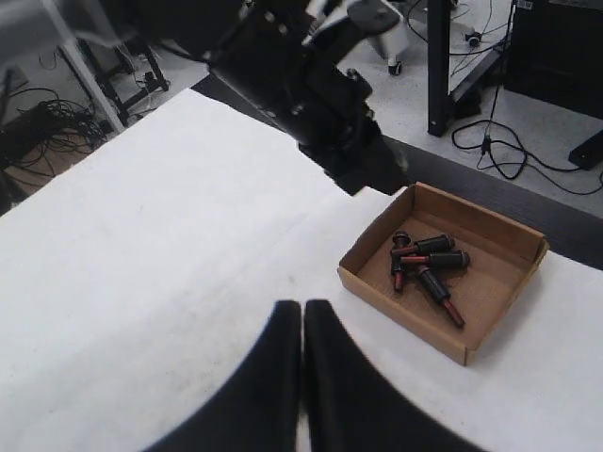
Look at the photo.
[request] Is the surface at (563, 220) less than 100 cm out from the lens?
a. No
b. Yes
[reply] b.
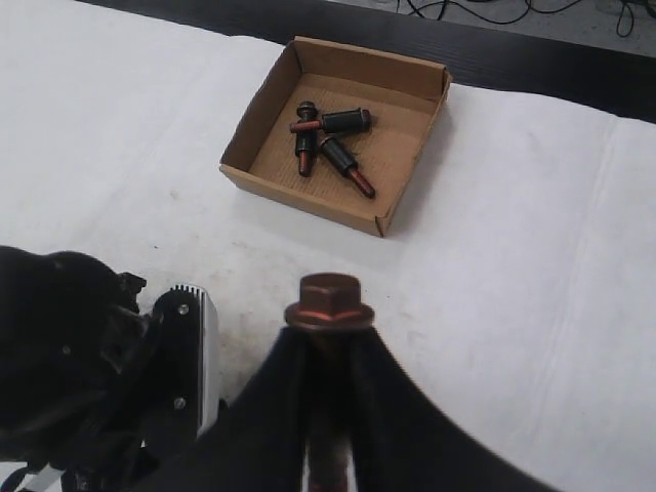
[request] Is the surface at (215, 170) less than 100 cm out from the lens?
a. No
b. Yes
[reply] b.
